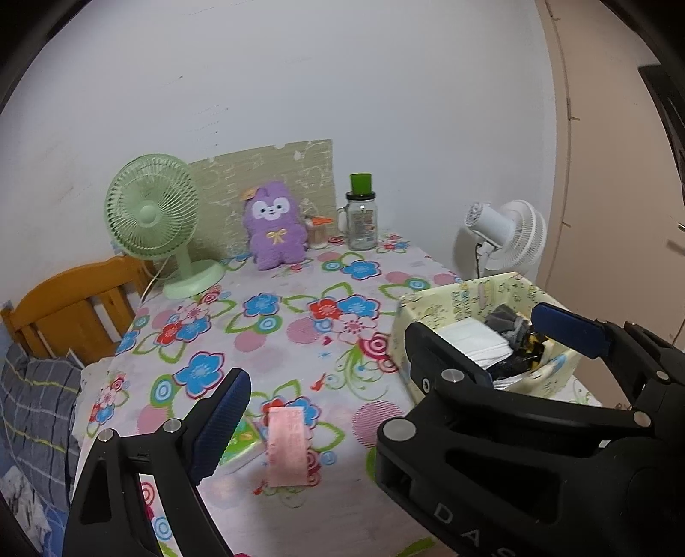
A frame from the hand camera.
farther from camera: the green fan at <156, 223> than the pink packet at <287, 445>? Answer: Yep
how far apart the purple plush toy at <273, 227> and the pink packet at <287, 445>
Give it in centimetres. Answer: My estimate is 47.4 cm.
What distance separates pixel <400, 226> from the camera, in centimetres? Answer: Close to 81.0 cm.
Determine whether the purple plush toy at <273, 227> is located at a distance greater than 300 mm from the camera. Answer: Yep
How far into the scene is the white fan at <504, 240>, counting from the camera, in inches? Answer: Maybe 28.4 in.
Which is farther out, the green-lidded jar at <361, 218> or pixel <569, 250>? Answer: Probably pixel <569, 250>.
